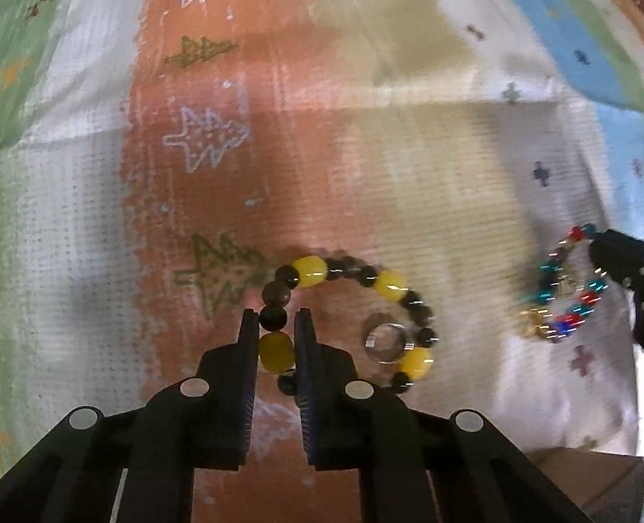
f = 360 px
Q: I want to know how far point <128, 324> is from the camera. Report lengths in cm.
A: Roughly 13.8 cm
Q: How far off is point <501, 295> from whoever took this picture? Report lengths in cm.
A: Roughly 17.1 cm
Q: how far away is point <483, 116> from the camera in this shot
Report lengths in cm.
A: Roughly 19.0 cm
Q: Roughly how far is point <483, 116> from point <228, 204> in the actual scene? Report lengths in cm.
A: Roughly 15.8 cm
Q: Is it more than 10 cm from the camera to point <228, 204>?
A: Yes
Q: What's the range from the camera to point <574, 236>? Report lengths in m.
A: Roughly 0.176 m
